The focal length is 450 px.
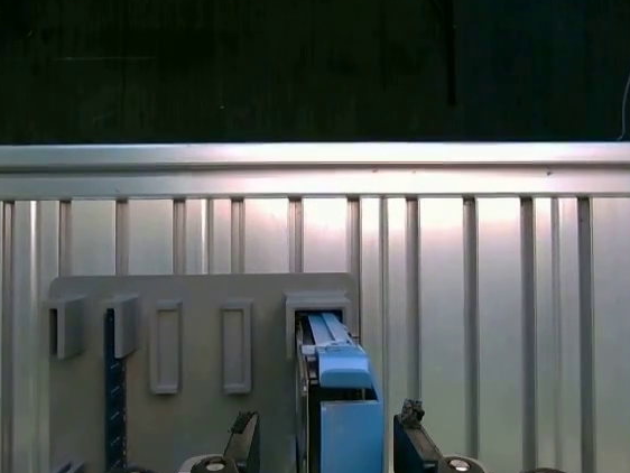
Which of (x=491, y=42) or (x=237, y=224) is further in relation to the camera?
(x=491, y=42)

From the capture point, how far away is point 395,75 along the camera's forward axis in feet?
3.712

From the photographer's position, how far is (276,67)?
3.664ft

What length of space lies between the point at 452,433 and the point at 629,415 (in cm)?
12.2

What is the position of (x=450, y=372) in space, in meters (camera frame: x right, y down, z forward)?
(0.092, 0.093, 0.304)

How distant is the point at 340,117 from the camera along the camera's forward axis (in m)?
1.120

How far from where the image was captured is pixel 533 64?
1.162 m

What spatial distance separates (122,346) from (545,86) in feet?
4.034

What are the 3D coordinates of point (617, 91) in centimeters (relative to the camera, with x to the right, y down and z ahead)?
(78.4, -37.7, 117.8)

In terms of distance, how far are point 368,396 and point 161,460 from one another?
0.672 feet

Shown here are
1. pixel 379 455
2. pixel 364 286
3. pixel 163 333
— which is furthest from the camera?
pixel 364 286

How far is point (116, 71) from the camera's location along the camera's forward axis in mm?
1100

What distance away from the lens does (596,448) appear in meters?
0.306

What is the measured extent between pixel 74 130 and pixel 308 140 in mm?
591

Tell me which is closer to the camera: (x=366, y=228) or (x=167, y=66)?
(x=366, y=228)

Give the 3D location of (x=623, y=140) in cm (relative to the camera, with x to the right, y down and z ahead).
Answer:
(79.9, -24.8, 117.3)

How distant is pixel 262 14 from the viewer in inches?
44.08

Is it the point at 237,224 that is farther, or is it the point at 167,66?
the point at 167,66

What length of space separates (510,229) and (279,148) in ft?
0.550

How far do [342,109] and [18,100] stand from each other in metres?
0.820

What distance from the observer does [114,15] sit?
3.620ft

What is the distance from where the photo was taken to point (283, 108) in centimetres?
111.4

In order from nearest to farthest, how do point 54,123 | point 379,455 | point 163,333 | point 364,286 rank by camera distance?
point 379,455
point 163,333
point 364,286
point 54,123
